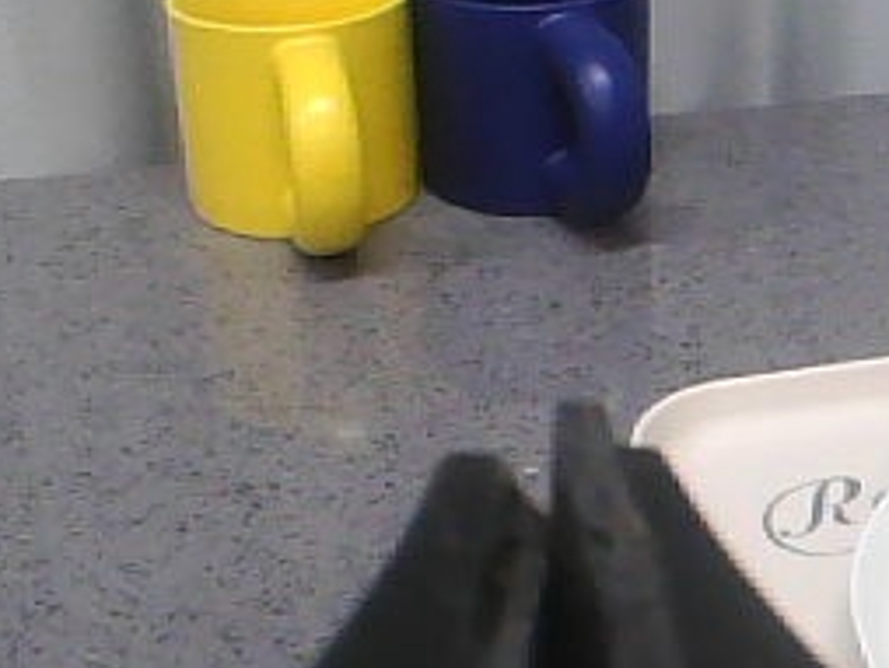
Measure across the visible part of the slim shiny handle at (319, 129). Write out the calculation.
Actual span ≈ 7.4 cm
Opposite edges: (310, 36), (332, 252)
Span in the image = √((332 - 310)² + (252 - 36)²) = 217 px
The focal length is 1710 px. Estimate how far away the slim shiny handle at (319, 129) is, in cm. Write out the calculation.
Distance from the camera = focal length × actual span / span in the image = 1710 × 7.4 / 217 = 58.3 cm
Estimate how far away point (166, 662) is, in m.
0.40
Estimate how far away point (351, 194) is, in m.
0.57
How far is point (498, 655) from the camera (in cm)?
9.1
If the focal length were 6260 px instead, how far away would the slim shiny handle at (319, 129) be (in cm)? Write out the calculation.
Distance from the camera = focal length × actual span / span in the image = 6260 × 7.4 / 217 = 213.5 cm
